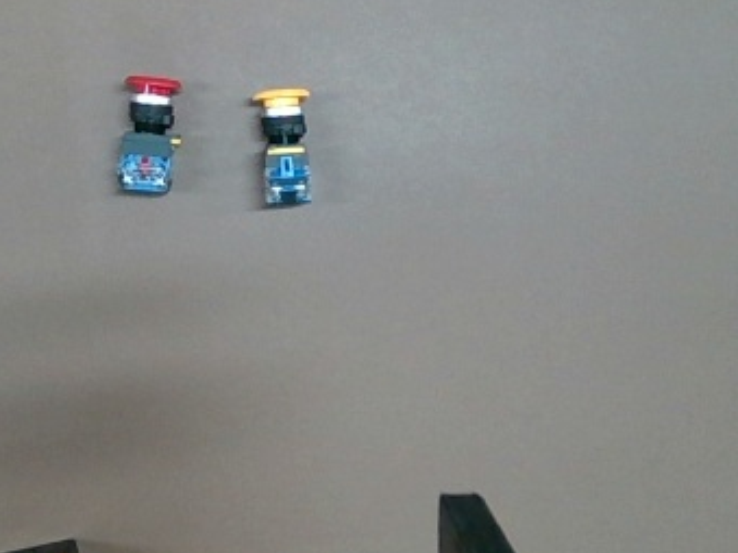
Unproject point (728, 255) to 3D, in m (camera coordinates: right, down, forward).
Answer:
(0.253, -0.017, 0.642)

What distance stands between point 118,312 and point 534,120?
32.2cm

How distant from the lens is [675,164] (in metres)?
0.628

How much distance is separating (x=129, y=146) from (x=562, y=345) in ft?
1.101

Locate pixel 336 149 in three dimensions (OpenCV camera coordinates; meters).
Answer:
(-0.024, -0.090, 0.589)

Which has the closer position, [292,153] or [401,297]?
[292,153]

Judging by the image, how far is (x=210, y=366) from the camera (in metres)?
0.594

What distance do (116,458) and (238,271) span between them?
6.27 inches

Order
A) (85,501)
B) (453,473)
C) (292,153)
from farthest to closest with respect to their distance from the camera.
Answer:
(453,473) → (85,501) → (292,153)

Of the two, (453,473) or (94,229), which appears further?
(453,473)

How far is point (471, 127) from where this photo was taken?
0.602 metres

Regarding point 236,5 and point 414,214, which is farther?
point 414,214

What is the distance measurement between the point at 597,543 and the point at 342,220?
29.9cm

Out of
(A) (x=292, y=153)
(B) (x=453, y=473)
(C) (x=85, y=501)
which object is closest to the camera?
(A) (x=292, y=153)

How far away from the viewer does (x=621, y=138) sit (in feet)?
2.033

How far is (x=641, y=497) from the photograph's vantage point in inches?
25.79

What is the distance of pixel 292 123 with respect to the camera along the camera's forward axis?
21.81 inches

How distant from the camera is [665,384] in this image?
0.647m

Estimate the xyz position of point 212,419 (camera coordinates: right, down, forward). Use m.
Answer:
(-0.112, 0.101, 0.599)

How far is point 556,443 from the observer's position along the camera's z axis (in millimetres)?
640

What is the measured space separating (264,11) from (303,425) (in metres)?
0.293

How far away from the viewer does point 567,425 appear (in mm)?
640

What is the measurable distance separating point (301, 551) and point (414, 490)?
92mm
